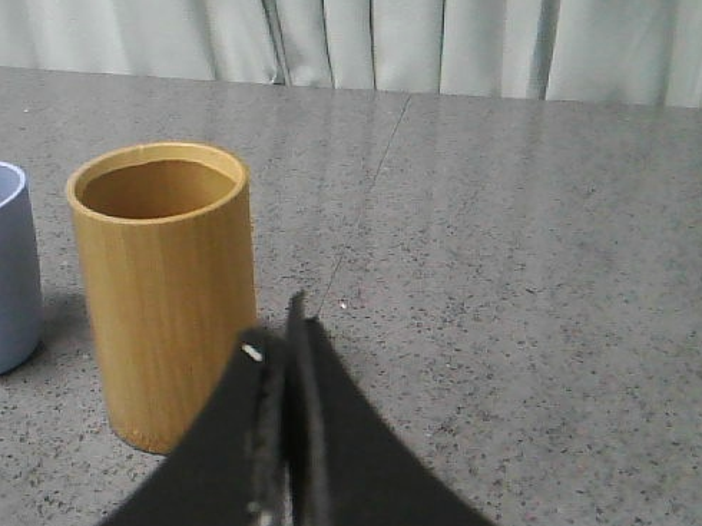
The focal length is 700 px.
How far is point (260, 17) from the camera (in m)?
0.791
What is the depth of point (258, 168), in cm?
62.8
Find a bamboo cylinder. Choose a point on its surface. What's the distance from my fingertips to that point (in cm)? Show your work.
Where the fingertips would meet: pixel (287, 380), depth ≈ 11.7 cm
Bamboo cylinder: pixel (192, 260), depth ≈ 29.6 cm
Forward = object depth - fingertip depth = 29.6 - 11.7 = 17.9 cm
Right of the fingertips ≈ -3.5 cm
Down from the fingertips ≈ -0.1 cm
Straight-line distance = sqrt(forward^2 + right^2 + down^2) = sqrt(17.9^2 + (-3.5)^2 + (-0.1)^2) = 18.2 cm
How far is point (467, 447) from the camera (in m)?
0.337
